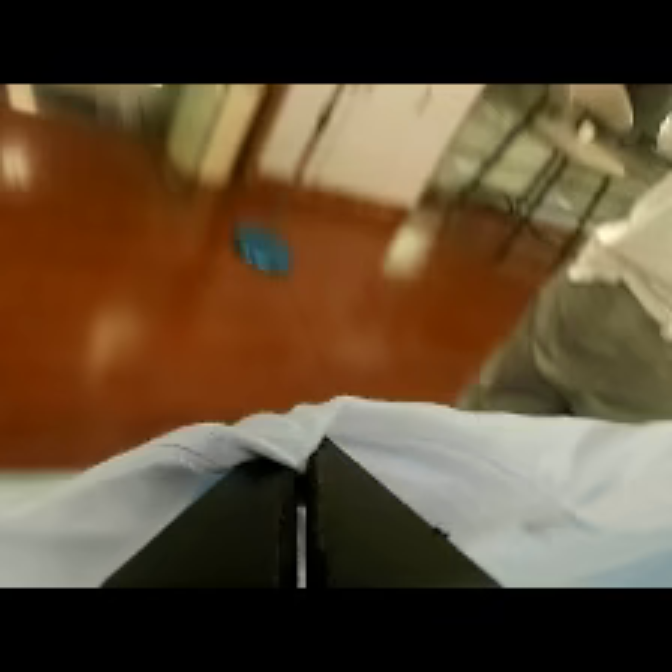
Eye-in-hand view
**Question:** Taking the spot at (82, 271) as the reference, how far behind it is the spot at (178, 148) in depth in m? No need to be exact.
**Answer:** 0.5

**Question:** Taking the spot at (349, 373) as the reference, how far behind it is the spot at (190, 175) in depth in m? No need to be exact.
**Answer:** 0.3

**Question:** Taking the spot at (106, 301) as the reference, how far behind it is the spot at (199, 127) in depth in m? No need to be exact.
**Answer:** 0.5

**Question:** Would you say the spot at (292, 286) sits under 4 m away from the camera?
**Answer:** Yes

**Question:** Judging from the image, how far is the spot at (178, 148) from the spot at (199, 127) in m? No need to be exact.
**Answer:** 0.1

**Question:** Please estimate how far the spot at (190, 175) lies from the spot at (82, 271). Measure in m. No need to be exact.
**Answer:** 0.7

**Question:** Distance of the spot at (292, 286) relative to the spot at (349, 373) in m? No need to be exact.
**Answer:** 0.3

